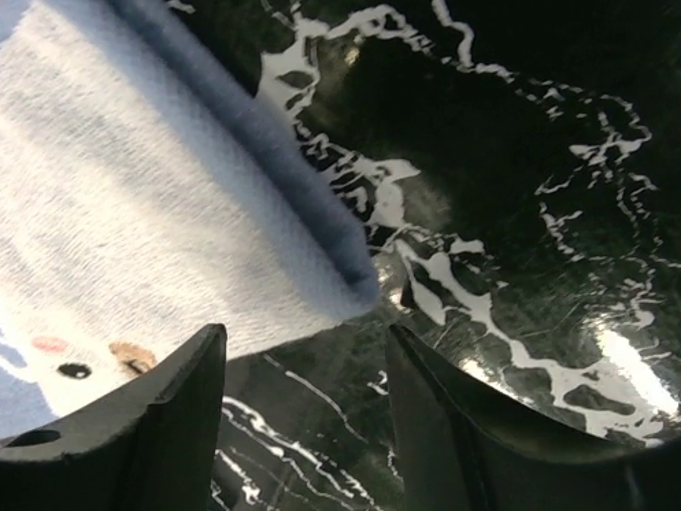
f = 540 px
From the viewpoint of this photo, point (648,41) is 95 millimetres away.
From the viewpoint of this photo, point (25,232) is 172 millimetres away.
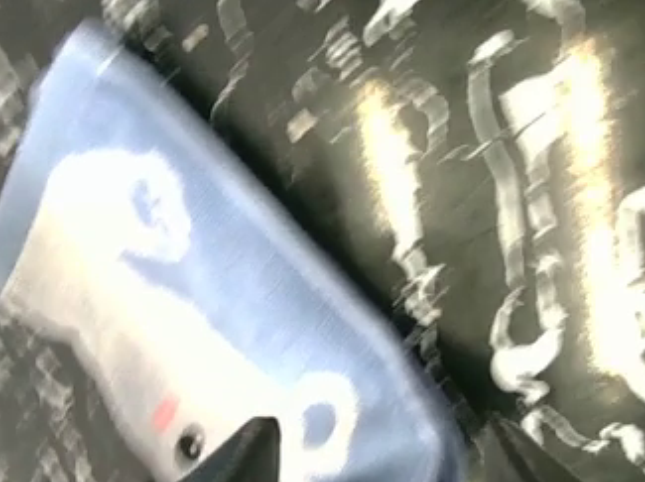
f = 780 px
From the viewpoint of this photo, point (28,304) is 385 millimetres away.
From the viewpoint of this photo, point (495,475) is 124 millimetres away.
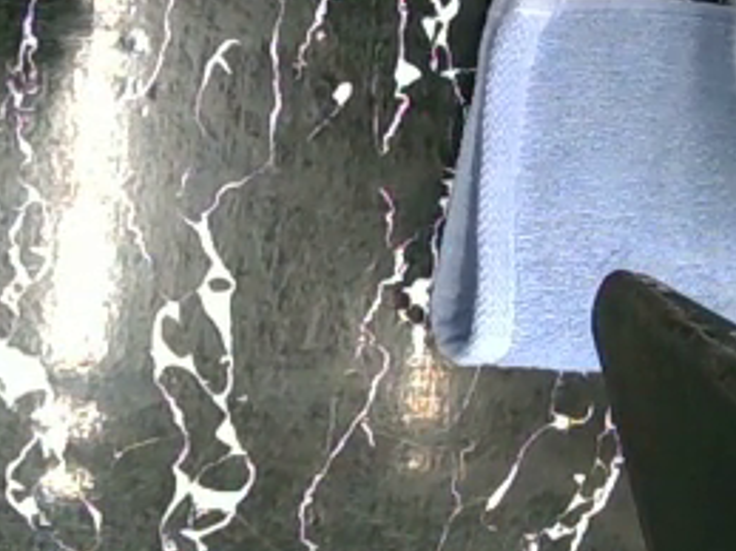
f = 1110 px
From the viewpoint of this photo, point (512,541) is 403 millimetres away.
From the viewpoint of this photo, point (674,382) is 124 millimetres away.
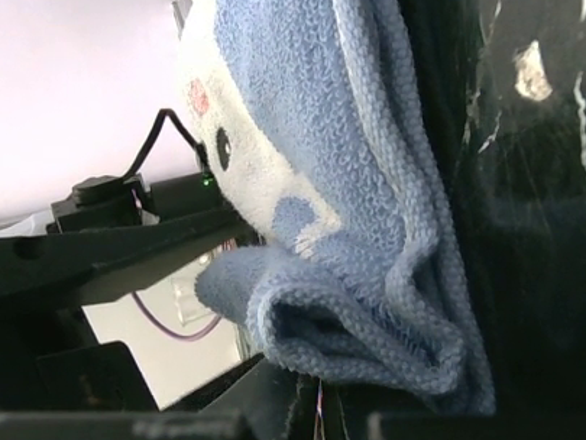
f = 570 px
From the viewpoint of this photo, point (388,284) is 84 millimetres away.
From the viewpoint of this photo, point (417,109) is 86 millimetres away.
